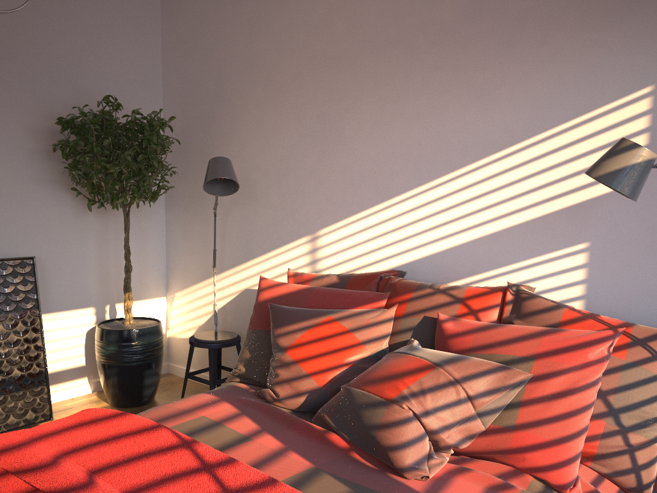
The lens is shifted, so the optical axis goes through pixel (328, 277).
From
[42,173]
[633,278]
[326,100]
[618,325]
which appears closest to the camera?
[618,325]

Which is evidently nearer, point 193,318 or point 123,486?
point 123,486

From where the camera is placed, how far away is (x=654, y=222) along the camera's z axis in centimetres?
232

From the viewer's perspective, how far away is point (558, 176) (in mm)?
2543

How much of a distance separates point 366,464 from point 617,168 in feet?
4.18

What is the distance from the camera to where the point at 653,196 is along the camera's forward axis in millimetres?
2318

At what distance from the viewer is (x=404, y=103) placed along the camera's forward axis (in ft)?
9.82

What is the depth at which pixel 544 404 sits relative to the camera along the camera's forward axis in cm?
193

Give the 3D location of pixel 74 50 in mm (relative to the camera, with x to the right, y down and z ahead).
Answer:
(-1664, -1490, 3726)

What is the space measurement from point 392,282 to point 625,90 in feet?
4.29

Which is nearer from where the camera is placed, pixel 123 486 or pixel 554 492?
pixel 123 486

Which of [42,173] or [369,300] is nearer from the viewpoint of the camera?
[369,300]

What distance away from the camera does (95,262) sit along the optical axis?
398 cm

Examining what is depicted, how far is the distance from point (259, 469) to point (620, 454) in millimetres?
1261

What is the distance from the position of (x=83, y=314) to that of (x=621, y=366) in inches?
132

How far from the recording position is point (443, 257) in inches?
116

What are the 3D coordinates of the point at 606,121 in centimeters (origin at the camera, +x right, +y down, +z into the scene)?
(117, -66, 240)

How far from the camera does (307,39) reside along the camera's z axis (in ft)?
11.0

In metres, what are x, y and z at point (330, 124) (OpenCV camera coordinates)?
(0.01, -0.89, 3.31)

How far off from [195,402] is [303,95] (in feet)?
6.48

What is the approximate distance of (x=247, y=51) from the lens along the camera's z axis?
12.1 feet

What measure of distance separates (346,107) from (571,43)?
1.22m

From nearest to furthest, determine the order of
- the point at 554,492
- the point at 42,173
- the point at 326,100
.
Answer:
1. the point at 554,492
2. the point at 326,100
3. the point at 42,173
